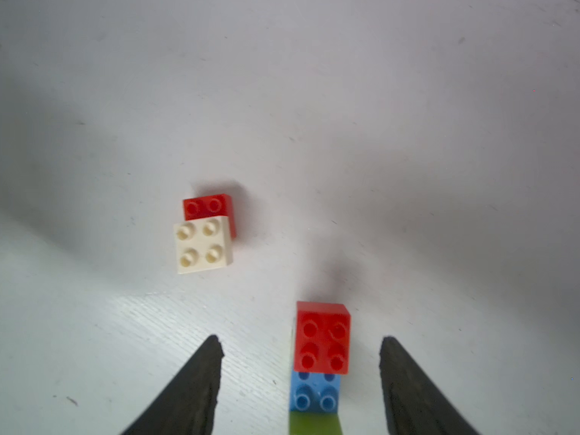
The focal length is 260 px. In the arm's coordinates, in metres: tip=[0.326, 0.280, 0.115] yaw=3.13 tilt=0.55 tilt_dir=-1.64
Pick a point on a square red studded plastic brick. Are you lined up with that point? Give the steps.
Square red studded plastic brick: at (323, 320)
Going straight down, the gripper lands at: (290, 288)
Error right in the image: about 0.018 m
Error up in the image: about -0.005 m
Image right, in the arm's axes = (cos(yaw), sin(yaw)) = (cos(3.13), sin(3.13)) = (-1.000, 0.012)
Image up, in the arm's axes = (-sin(yaw), cos(yaw)) = (-0.012, -1.000)
Move = error right * image right + error up * image up = 0.018 * (-1.000, 0.012) + (-0.005) * (-0.012, -1.000) = (-0.018, 0.005) m
New position = tip + move = (0.326, 0.280) + (-0.018, 0.005) = (0.308, 0.285) m
Length of the move = sqrt((-0.018)^2 + 0.005^2) = 0.019 m
Lined up (within 0.02 m)? 0.019 < 0.02, so yes
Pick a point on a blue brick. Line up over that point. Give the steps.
Blue brick: at (315, 388)
Going straight down, the gripper lands at: (290, 288)
Error right in the image: about 0.016 m
Error up in the image: about -0.050 m
Image right, in the arm's axes = (cos(yaw), sin(yaw)) = (cos(3.13), sin(3.13)) = (-1.000, 0.012)
Image up, in the arm's axes = (-sin(yaw), cos(yaw)) = (-0.012, -1.000)
Move = error right * image right + error up * image up = 0.016 * (-1.000, 0.012) + (-0.050) * (-0.012, -1.000) = (-0.015, 0.050) m
New position = tip + move = (0.326, 0.280) + (-0.015, 0.050) = (0.311, 0.330) m
Length of the move = sqrt((-0.015)^2 + 0.050^2) = 0.052 m
Lined up before moving (within 0.02 m)? 0.052 >= 0.02, so no
